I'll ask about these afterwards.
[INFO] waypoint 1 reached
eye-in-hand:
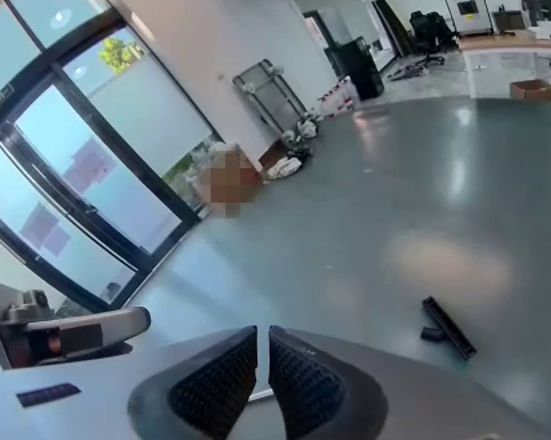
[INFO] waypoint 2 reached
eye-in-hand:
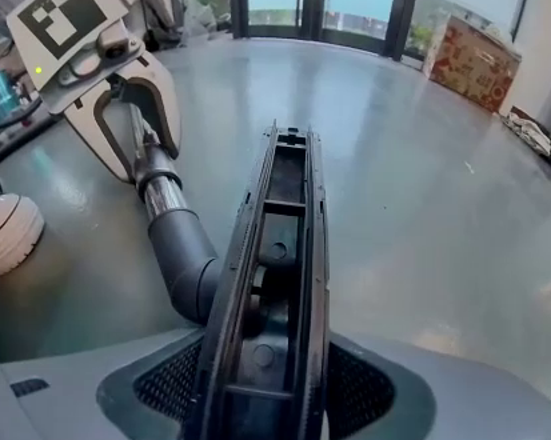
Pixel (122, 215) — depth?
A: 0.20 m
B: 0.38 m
A
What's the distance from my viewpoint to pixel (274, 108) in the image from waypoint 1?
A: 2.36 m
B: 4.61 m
A
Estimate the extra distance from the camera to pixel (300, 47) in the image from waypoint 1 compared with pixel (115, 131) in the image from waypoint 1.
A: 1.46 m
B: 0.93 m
B
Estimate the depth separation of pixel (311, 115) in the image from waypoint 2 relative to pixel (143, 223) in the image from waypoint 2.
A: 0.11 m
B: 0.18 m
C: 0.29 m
B
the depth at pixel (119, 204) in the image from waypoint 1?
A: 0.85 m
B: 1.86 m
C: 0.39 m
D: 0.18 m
B
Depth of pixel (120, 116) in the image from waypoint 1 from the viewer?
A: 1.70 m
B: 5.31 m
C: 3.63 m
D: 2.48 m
A
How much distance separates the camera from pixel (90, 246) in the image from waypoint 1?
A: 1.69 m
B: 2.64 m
A
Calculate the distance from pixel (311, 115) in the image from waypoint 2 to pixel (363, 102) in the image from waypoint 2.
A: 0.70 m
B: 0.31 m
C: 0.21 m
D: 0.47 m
C
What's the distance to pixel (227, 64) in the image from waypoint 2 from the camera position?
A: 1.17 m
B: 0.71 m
B
